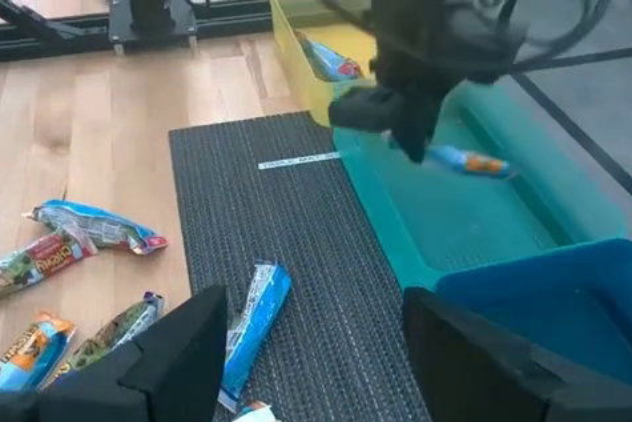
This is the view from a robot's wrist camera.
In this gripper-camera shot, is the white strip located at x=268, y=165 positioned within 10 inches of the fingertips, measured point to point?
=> No
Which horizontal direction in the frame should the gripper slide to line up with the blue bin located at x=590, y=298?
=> Right
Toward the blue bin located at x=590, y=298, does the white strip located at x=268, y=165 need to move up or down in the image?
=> Down
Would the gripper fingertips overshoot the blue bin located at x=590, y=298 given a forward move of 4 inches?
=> No
